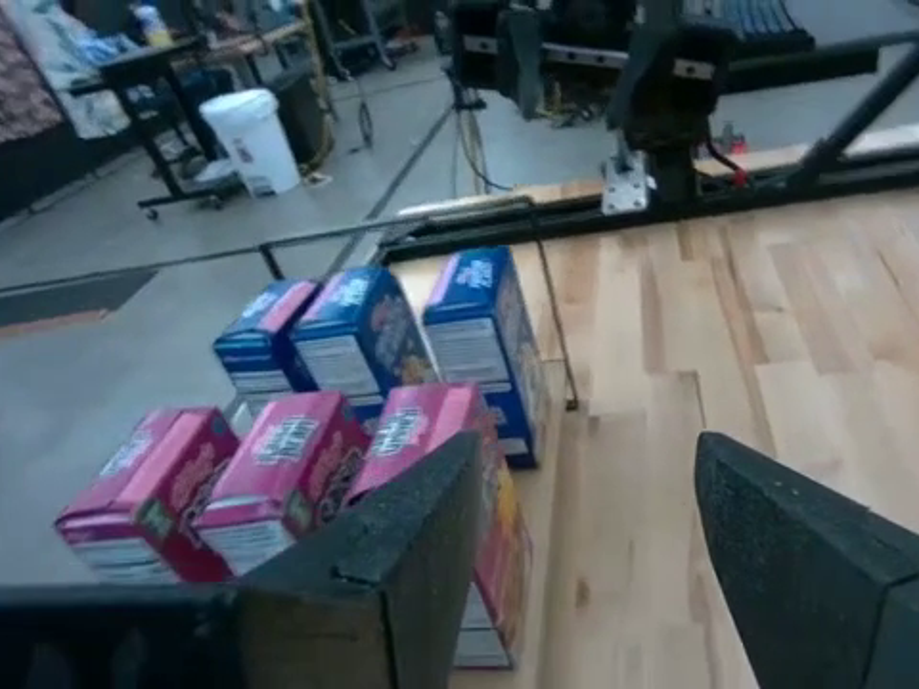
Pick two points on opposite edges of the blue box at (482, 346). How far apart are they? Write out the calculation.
Real size: about 13.7 cm
Opposite edges: (457, 254), (517, 468)
Apparent size = sqrt((517 - 457)^2 + (468 - 254)^2) = 222 px
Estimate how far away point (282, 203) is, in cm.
398.8
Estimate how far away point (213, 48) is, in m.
4.145
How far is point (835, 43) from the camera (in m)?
0.962
